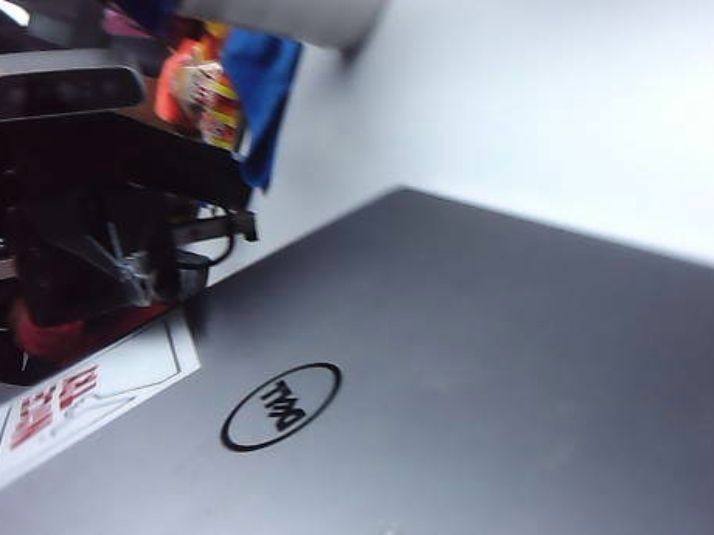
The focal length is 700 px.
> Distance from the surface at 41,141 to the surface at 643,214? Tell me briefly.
About 10.4 inches apart.
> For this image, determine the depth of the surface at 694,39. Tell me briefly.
Looks like 9.1 inches.
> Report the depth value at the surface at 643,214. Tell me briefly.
About 9.4 inches from the camera.
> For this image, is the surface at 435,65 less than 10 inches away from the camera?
no
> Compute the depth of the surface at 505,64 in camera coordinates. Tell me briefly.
Around 13.2 inches.
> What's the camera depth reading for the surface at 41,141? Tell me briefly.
It's about 13.3 inches away.
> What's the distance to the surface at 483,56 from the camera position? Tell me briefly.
Approximately 14.1 inches.
